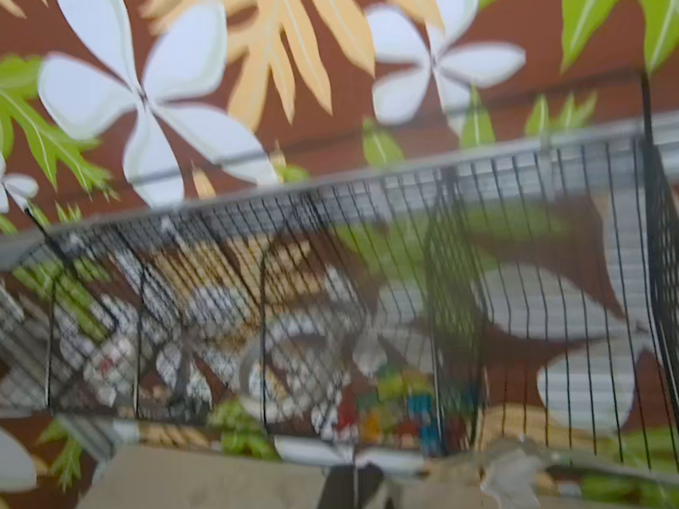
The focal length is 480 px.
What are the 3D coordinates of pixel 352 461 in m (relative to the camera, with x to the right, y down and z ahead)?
(0.018, 0.251, 0.662)

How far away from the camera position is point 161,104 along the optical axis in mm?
401

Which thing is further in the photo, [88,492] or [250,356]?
[88,492]

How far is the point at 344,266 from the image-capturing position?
0.451 metres

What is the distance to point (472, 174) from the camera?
315 mm

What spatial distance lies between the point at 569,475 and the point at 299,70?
48.2 centimetres

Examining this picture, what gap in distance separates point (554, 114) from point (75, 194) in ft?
1.539

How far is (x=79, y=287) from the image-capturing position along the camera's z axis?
2.066 feet

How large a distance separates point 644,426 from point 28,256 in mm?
664

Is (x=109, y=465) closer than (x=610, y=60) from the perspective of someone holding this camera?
No

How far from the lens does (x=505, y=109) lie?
31.0cm

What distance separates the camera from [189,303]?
560 millimetres

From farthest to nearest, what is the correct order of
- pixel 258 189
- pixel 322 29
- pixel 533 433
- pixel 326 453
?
pixel 326 453, pixel 533 433, pixel 258 189, pixel 322 29

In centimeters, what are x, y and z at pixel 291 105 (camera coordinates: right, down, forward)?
(-3.6, -10.6, 36.1)

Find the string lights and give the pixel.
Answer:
(507,477)

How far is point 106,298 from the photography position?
2.042 feet

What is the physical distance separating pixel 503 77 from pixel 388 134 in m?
0.089

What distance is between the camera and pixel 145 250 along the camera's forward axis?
52.2 cm
